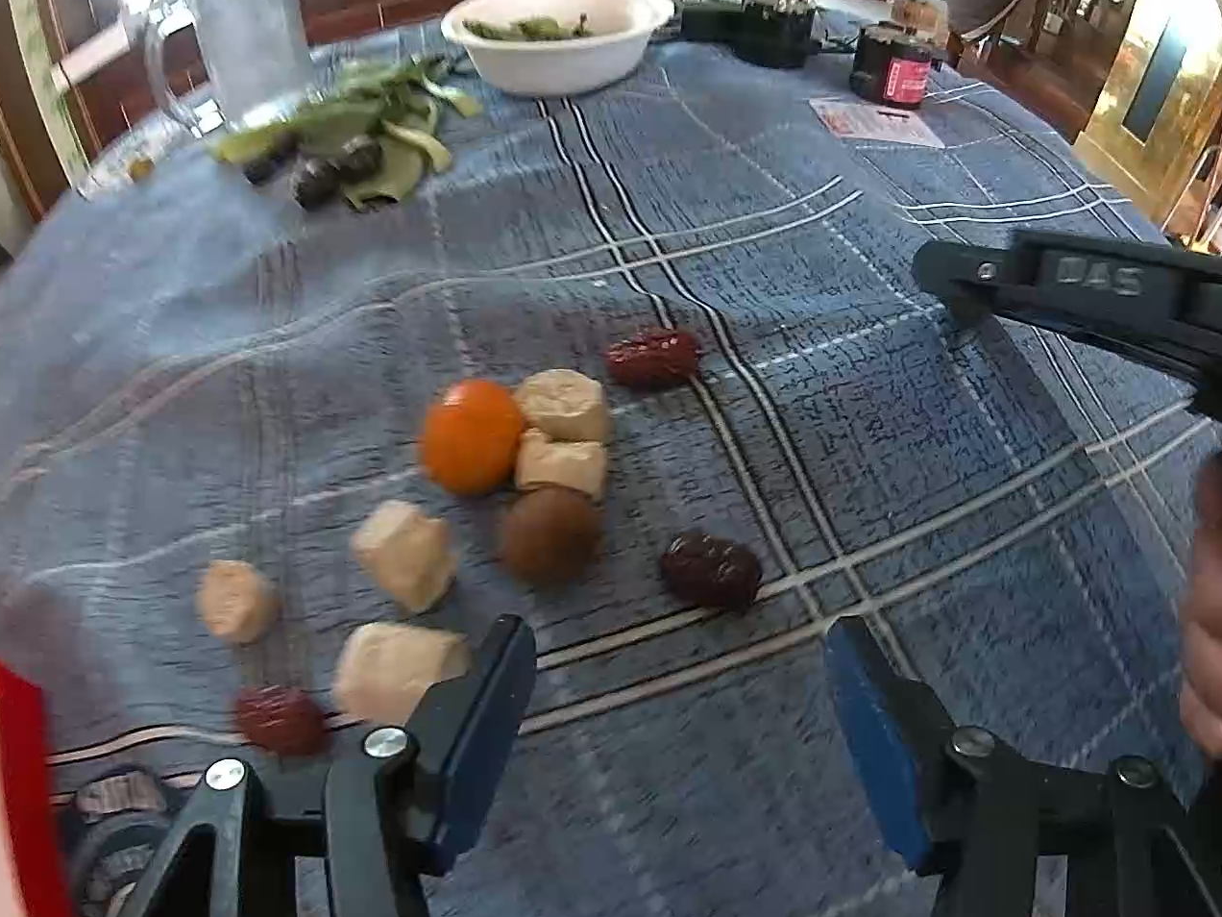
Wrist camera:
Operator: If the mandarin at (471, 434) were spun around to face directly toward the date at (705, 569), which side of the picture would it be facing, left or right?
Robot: Right.
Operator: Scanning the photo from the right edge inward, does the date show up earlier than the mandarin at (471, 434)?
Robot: Yes.
